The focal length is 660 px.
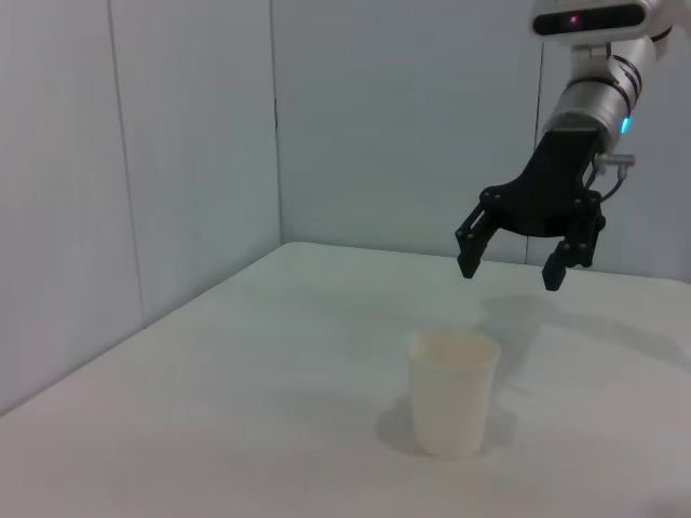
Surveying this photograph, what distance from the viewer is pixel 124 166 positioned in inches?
26.33

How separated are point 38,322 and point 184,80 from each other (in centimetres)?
32.3

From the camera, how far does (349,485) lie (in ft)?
1.53

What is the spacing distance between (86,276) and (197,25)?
328 millimetres

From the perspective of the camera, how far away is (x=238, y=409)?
0.56 m

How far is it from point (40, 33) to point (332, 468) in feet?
1.39

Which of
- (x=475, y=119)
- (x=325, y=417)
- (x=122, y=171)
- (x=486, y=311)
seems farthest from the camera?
(x=475, y=119)

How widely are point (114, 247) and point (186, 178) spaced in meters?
0.15

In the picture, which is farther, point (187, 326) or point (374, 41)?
point (374, 41)

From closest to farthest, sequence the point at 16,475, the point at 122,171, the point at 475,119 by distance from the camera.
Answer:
the point at 16,475 < the point at 122,171 < the point at 475,119

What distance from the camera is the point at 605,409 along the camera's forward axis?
57.3cm

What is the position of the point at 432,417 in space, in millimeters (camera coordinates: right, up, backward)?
(69, -115, -486)

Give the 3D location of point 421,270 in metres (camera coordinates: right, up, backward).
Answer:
(0.118, -0.012, -0.933)

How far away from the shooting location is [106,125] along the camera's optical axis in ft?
2.09

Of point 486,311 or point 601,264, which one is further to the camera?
point 601,264

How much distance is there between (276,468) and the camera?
0.48m

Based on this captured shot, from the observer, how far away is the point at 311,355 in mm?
663

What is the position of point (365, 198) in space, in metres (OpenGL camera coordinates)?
(0.041, 0.098, -1.002)

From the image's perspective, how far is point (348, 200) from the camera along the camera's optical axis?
1.01 metres

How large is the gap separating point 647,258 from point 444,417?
1.802 ft

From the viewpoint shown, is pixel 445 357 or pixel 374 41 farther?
pixel 374 41

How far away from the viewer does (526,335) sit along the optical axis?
0.72 meters

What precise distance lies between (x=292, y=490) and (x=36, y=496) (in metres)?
0.17
